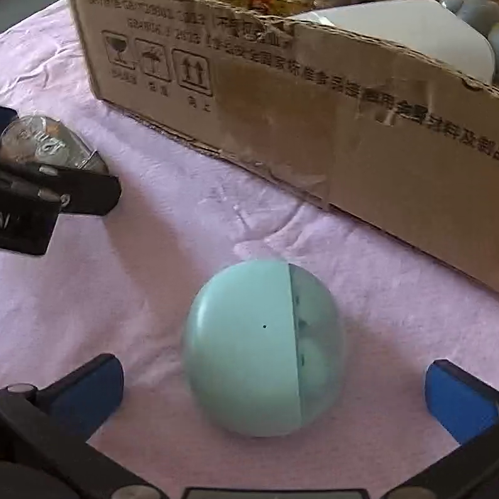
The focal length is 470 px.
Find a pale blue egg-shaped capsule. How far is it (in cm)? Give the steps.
Location: (264, 348)
Opposite edges: (263, 259), (263, 437)
Apparent span = 437 - 259 = 178 px
Real span ~ 5.1 cm
Depth = focal length * real span / apparent span = 470 * 5.1 / 178 = 13.5 cm
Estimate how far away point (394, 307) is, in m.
0.168
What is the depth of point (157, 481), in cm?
13.0
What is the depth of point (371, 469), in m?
0.133
